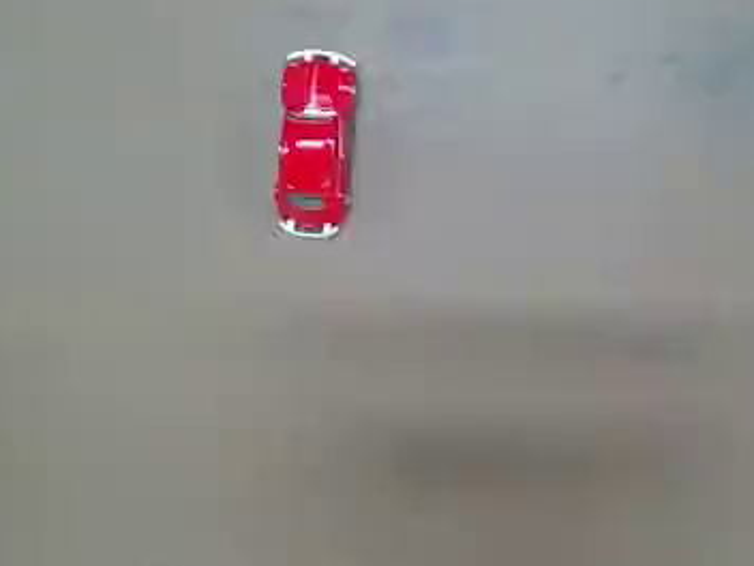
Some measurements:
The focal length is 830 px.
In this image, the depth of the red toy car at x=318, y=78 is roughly 0.51 m.
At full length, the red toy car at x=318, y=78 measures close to 0.12 m.
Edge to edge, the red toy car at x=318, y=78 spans 0.04 m.
